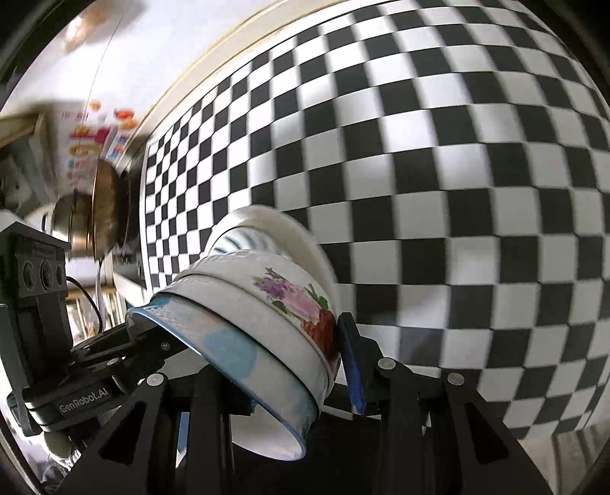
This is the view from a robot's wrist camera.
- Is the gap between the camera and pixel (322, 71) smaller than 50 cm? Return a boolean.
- True
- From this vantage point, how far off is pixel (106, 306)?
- About 84.0 cm
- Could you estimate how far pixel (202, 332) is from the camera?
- About 7.1 cm
